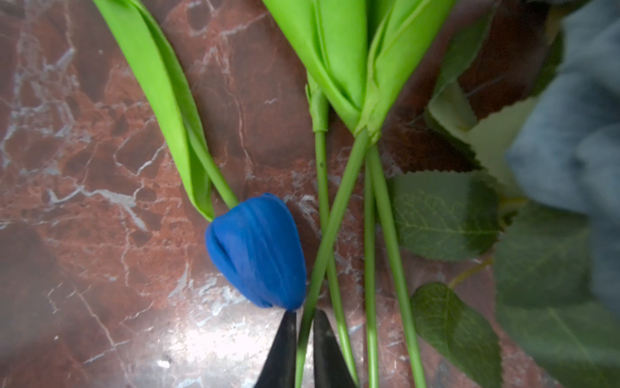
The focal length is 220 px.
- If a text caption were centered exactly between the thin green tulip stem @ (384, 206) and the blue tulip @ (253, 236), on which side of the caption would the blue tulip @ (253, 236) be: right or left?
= left
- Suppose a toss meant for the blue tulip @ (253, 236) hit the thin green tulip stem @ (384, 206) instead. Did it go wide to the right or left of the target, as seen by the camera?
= right
